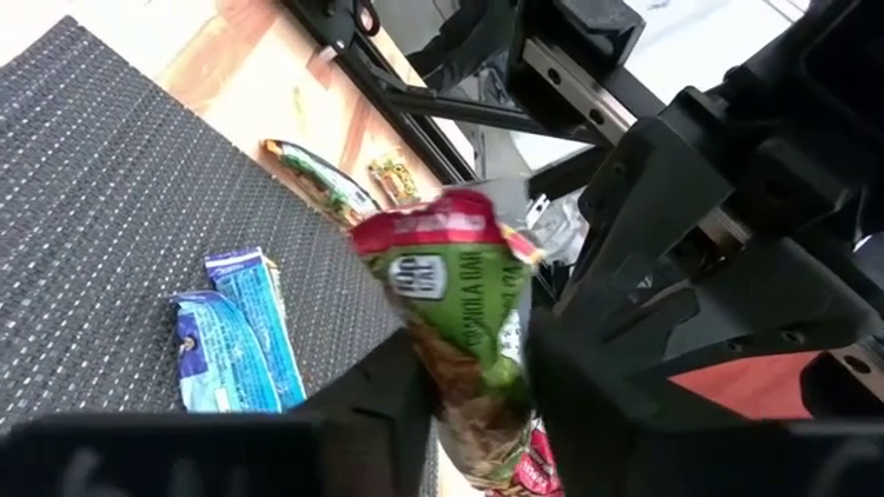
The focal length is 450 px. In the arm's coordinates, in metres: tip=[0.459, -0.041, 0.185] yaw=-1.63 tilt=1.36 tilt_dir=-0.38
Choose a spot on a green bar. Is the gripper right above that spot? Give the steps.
Green bar: at (463, 332)
Going straight down, the gripper lands at: (98, 495)
Error right in the picture ≈ -0.029 m (measured in the arm's xy plane; from this camera angle, the point appears right of the landing spot)
Error up in the picture ≈ -0.023 m (measured in the arm's xy plane; from this camera angle, the point appears above the landing spot)
Picture right, in the arm's axes = (cos(yaw), sin(yaw)) = (cos(-1.63), sin(-1.63)) = (-0.059, -0.998)
Picture up, in the arm's axes = (-sin(yaw), cos(yaw)) = (0.998, -0.059)
Move = error right * picture right + error up * picture up = -0.029 * (-0.059, -0.998) + (-0.023) * (0.998, -0.059) = (-0.021, 0.030) m
Goal = tip + move = (0.459, -0.041) + (-0.021, 0.030) = (0.438, -0.011) m
Distance to move = sqrt((-0.021)^2 + 0.030^2) = 0.037 m
Lined up (within 0.02 m)? 0.037 >= 0.02, so no
